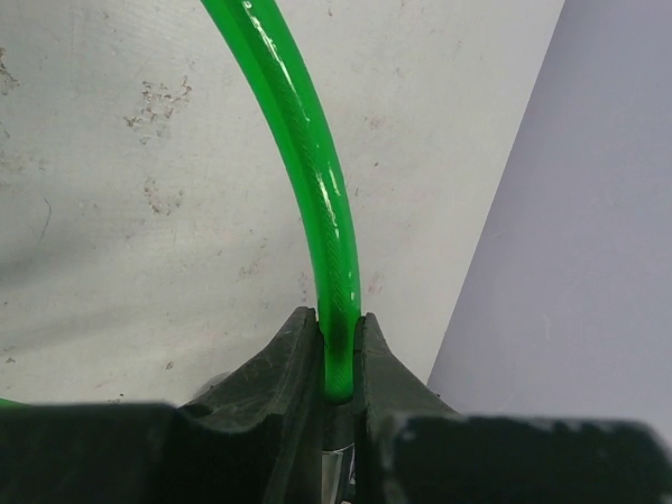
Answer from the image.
Kindly provide the distance between the surface at (172, 353) and the surface at (34, 219).
A: 0.032 m
B: 0.050 m
C: 0.078 m
D: 0.123 m
Answer:
D
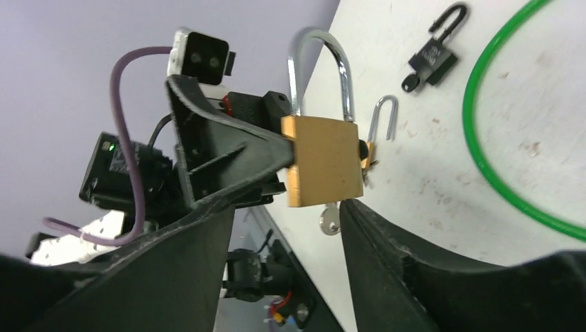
Kindly provide the distance between the surface at (92, 45) and the surface at (253, 56).
A: 0.096 m
B: 0.144 m
C: 0.327 m
D: 0.217 m
Answer:
C
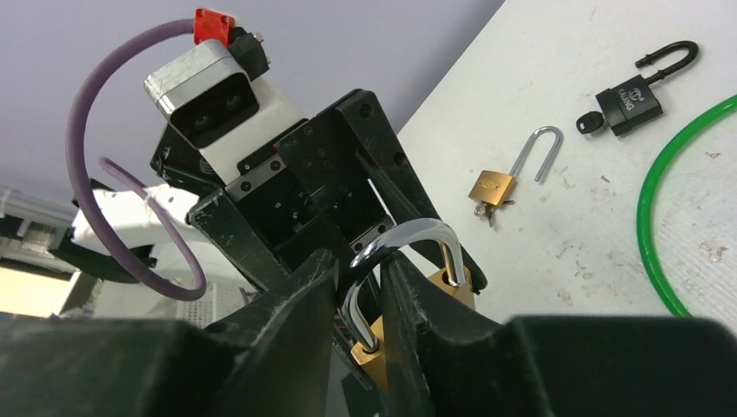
Kindly provide the distance between the surface at (624, 208) and the surface at (666, 274).
A: 0.165 m
B: 0.078 m
C: 0.037 m
Answer:
B
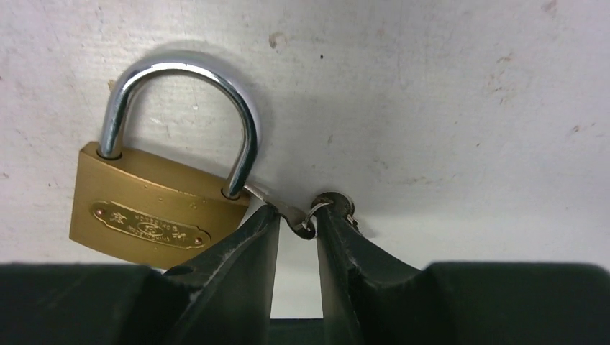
Kindly provide the distance between the surface at (461, 190) and the surface at (496, 173).
Answer:
0.018 m
